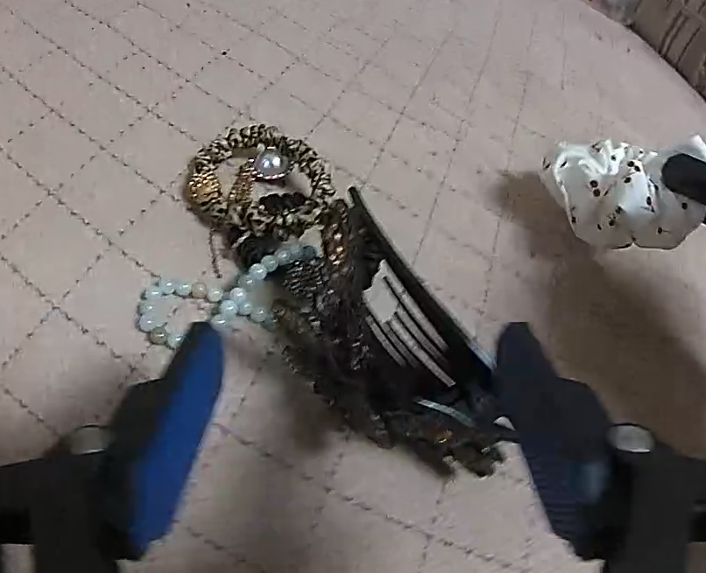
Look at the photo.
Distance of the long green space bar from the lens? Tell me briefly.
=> I don't see a long green space bar.
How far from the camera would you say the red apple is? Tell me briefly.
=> I can't spot any red apple.
Please tell me the depth of the surface at (573, 10) as seen from the camera. Tell me briefly.
=> The camera is 0.551 metres from the surface at (573, 10).
